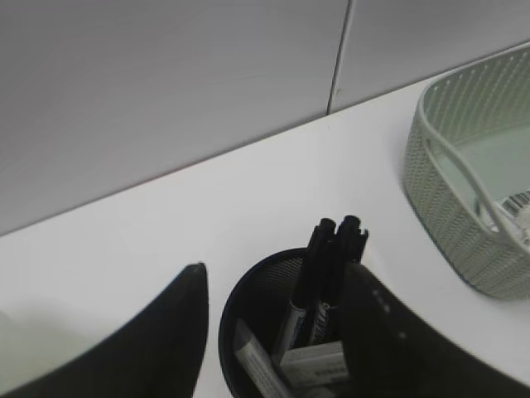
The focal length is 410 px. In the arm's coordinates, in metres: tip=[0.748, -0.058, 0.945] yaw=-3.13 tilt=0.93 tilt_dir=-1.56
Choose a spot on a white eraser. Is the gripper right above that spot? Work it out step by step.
White eraser: at (312, 361)
Going straight down, the gripper lands at: (270, 356)
Offset right in the picture ~ 0.019 m
Offset up in the picture ~ -0.002 m
Picture right, in the arm's axes = (cos(yaw), sin(yaw)) = (cos(-3.13), sin(-3.13)) = (-1.000, -0.012)
Picture up, in the arm's axes = (-sin(yaw), cos(yaw)) = (0.012, -1.000)
Move = offset right * picture right + offset up * picture up = 0.019 * (-1.000, -0.012) + (-0.002) * (0.012, -1.000) = (-0.019, 0.002) m
Target = tip + move = (0.748, -0.058) + (-0.019, 0.002) = (0.729, -0.056) m
Distance to move = sqrt((-0.019)**2 + 0.002**2) = 0.019 m
Lined up (within 0.02 m)? 0.019 < 0.02, so yes
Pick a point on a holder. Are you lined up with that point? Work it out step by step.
Holder: at (249, 308)
Going straight down, the gripper lands at: (270, 356)
Offset right in the picture ~ -0.011 m
Offset up in the picture ~ 0.020 m
Picture right, in the arm's axes = (cos(yaw), sin(yaw)) = (cos(-3.13), sin(-3.13)) = (-1.000, -0.012)
Picture up, in the arm's axes = (-sin(yaw), cos(yaw)) = (0.012, -1.000)
Move = offset right * picture right + offset up * picture up = -0.011 * (-1.000, -0.012) + 0.020 * (0.012, -1.000) = (0.011, -0.020) m
Target = tip + move = (0.748, -0.058) + (0.011, -0.020) = (0.759, -0.078) m
Distance to move = sqrt(0.011**2 + (-0.020)**2) = 0.023 m
Lined up (within 0.02 m)? 0.023 >= 0.02, so no
